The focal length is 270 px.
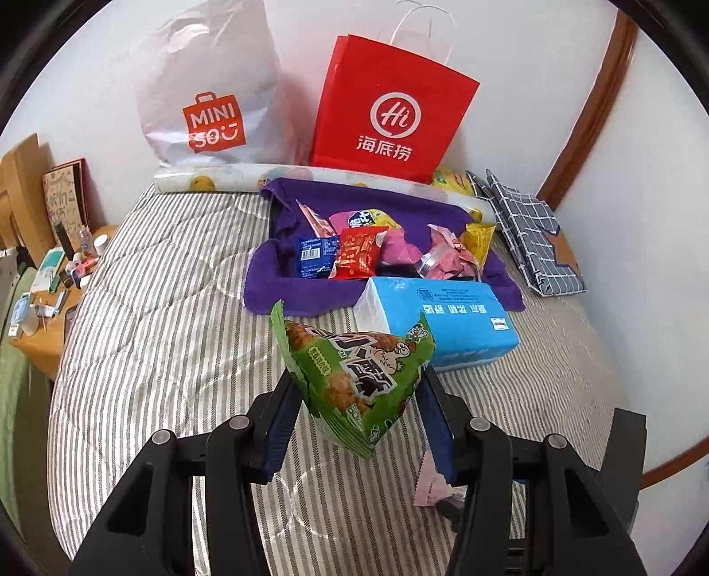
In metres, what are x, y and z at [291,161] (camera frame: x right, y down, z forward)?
(-0.118, -0.239, 0.411)

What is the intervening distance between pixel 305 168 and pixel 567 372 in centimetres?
52.0

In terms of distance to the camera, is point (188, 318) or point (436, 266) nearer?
point (188, 318)

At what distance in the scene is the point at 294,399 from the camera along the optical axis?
0.098 metres

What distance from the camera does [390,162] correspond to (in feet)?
1.440

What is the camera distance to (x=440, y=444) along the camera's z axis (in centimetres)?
7.5

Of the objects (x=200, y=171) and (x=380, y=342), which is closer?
(x=380, y=342)

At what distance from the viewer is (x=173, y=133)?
279mm

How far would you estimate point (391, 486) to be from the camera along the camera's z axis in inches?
7.32

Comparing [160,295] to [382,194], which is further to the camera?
[382,194]

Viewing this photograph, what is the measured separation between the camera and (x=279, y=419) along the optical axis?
79 mm

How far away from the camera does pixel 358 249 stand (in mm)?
268

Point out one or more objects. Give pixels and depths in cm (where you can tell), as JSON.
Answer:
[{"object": "purple cloth", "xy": [283, 287], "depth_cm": 24.4}, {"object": "bedcover", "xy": [169, 283], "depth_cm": 24.4}, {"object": "white bag", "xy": [208, 89]}, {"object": "striped bedspread", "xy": [155, 309], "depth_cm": 22.1}, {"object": "red paper bag", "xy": [389, 110], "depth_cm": 36.0}, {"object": "navy checked cloth", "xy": [532, 235]}]

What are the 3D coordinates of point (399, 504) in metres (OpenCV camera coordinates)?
(0.033, 0.166, 0.177)

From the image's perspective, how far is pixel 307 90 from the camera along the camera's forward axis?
39.4 cm

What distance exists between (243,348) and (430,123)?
439mm

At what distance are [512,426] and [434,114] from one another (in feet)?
1.551

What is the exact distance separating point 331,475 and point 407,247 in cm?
24.2
